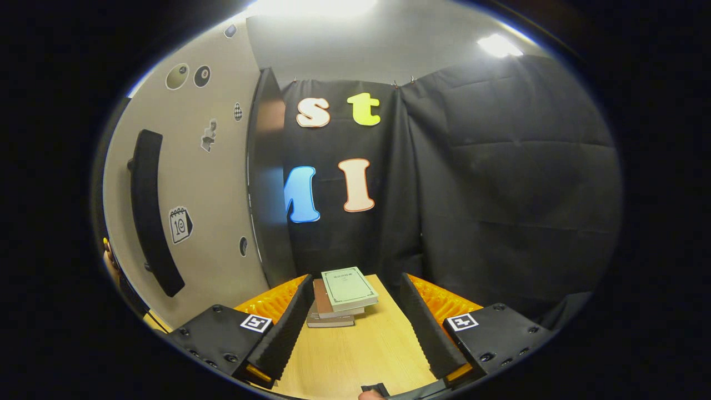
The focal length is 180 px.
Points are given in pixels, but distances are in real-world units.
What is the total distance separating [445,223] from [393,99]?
0.270 metres

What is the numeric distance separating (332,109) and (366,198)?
0.599 ft

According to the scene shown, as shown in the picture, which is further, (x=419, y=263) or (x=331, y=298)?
(x=419, y=263)

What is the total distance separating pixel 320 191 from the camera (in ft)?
0.871

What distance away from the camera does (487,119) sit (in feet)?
0.561

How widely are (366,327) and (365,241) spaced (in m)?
0.155

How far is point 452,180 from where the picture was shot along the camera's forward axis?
0.241m

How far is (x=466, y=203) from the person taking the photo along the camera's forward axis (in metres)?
0.230

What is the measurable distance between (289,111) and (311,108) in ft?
0.121

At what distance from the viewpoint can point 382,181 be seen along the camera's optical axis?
28.1cm

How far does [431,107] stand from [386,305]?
0.348 meters

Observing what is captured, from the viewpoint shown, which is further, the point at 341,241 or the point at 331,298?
the point at 341,241

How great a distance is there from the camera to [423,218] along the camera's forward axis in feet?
0.911

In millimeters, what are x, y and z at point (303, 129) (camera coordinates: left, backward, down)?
(85, -253, -136)

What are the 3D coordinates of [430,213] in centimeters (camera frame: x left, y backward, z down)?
(-12.0, -27.0, 1.6)

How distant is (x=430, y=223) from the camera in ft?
0.894

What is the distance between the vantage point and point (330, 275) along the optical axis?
22.7 cm

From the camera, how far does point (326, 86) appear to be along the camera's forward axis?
25.5 centimetres

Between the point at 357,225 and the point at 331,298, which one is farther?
the point at 357,225

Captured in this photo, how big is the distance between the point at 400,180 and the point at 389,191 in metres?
0.027

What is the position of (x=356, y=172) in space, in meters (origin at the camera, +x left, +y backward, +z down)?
(0.000, -0.275, -0.057)
